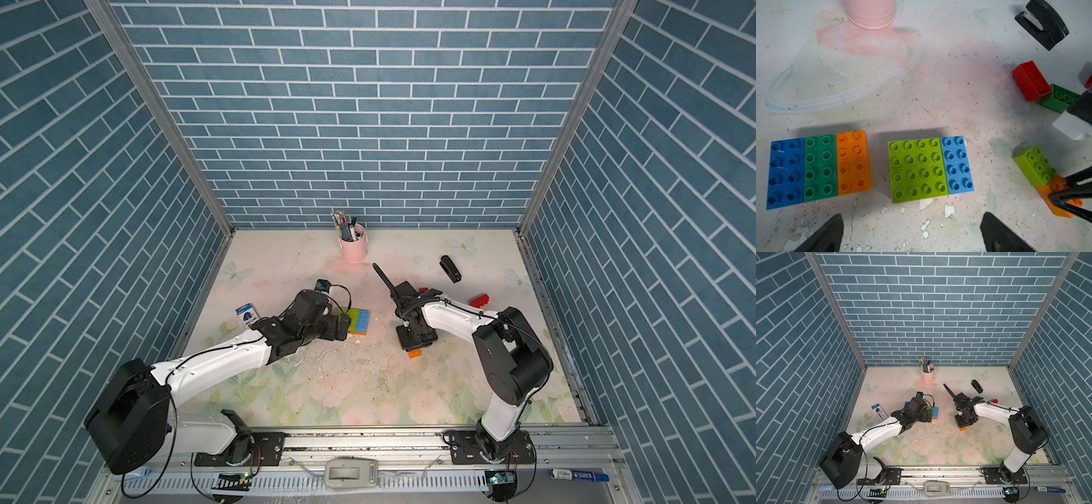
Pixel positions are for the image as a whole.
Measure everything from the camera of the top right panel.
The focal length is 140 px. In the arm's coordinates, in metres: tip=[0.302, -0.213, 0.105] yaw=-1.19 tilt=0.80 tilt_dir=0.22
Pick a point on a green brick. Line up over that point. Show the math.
Green brick: pixel (1060, 97)
Going straight down, the gripper lands at: (903, 203)
Gap right in the picture: about 0.270 m
Gap up in the picture: about 0.150 m
Picture right, in the arm's axes = (cos(yaw), sin(yaw)) = (cos(-1.19), sin(-1.19)) = (0.372, -0.928)
Picture up, in the arm's axes = (-sin(yaw), cos(yaw)) = (0.928, 0.372)
Move = gap right * picture right + gap up * picture up = 0.270 * (0.372, -0.928) + 0.150 * (0.928, 0.372) = (0.240, -0.195) m
Target = tip + move = (0.302, -0.213) + (0.240, -0.195) = (0.542, -0.408) m
Distance to move = sqrt(0.240^2 + (-0.195)^2) = 0.309 m
Already lined up (within 0.02 m)? 0.309 >= 0.02, so no
